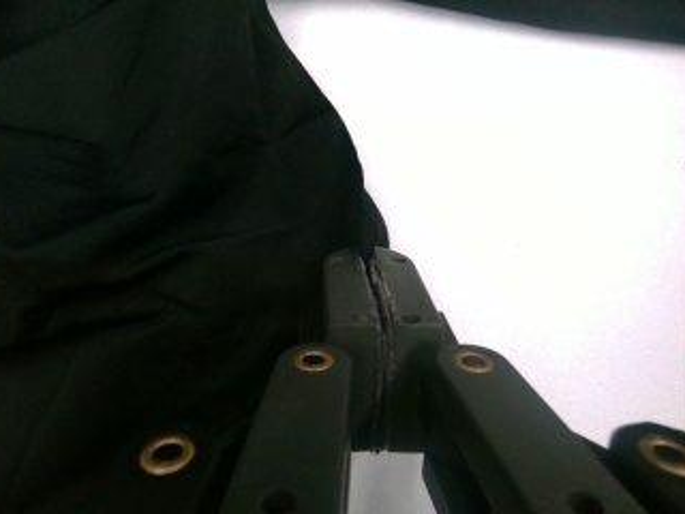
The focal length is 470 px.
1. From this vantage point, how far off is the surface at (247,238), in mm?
around 110 millimetres
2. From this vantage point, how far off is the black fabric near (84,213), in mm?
around 108 millimetres
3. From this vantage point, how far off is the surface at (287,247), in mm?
around 110 millimetres
